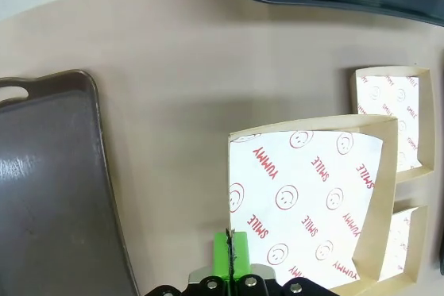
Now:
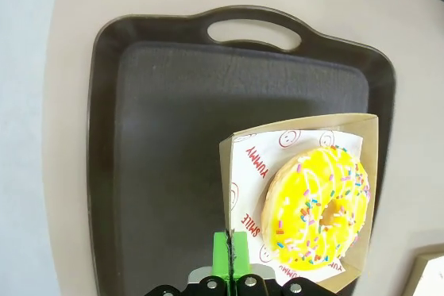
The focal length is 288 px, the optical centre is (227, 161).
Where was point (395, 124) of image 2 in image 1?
[131, 124]
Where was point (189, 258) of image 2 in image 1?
[20, 260]
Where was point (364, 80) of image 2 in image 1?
[88, 96]
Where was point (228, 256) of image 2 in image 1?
on the gripper
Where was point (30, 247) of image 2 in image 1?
hidden
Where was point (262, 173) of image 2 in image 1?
moved
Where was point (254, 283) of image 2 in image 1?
on the gripper
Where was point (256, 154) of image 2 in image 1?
moved
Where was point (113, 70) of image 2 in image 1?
out of view
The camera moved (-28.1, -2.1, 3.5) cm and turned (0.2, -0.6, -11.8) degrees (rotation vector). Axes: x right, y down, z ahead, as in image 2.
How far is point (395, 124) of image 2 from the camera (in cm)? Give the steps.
In image 1: (131, 124)
Lens distortion: too large to triangulate
Estimated depth ≈ 28.0 cm
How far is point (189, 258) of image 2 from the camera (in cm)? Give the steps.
In image 1: (20, 260)
Lens distortion: too large to triangulate
Estimated depth ≈ 29.2 cm
